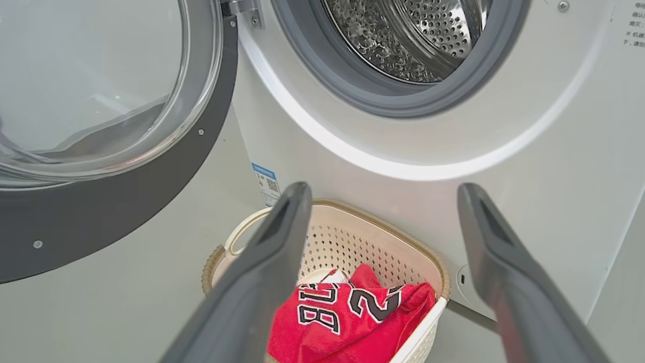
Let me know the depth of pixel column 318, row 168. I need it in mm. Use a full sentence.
The distance from the camera to pixel column 318, row 168 is 580 mm.

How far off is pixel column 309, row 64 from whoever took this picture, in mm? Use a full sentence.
The range from the camera to pixel column 309, row 64 is 504 mm.

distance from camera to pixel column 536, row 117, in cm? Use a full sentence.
Relative to the camera, pixel column 536, row 117 sits at a depth of 33.9 cm.

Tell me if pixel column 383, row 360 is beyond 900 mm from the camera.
no

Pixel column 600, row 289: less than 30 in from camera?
yes

